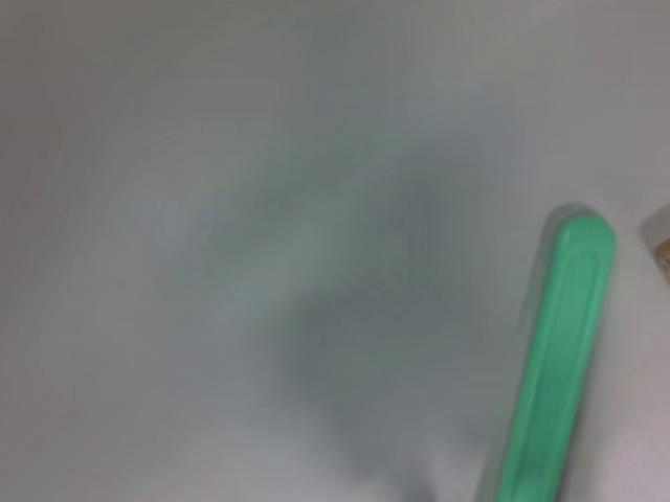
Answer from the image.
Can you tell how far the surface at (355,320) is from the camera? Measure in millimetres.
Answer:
Somewhere near 187 millimetres.
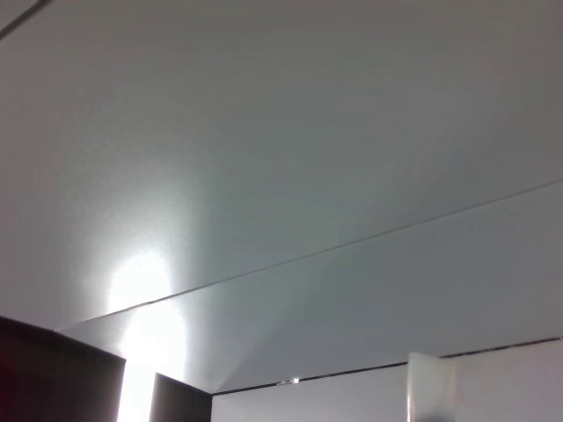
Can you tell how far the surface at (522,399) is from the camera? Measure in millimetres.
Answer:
Somewhere near 819 millimetres.
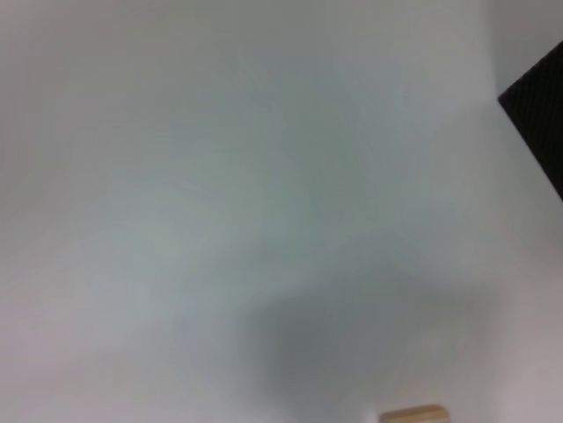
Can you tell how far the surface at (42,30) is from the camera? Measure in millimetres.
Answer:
Somewhere near 207 millimetres.
